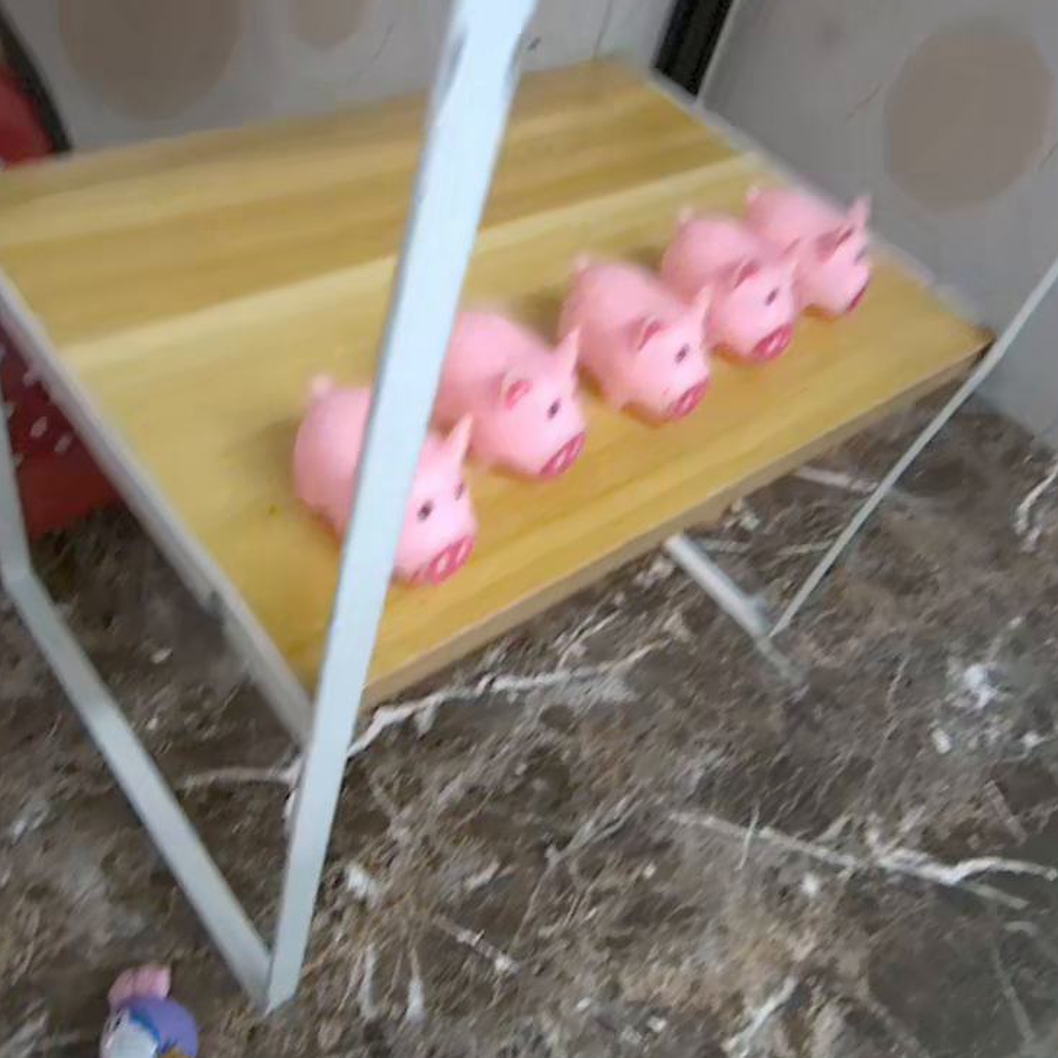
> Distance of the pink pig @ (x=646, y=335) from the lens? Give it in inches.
Approximately 10.2 inches.
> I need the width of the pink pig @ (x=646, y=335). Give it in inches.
Just about 1.7 inches.
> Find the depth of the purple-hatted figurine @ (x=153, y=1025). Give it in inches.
Maybe 11.4 inches.
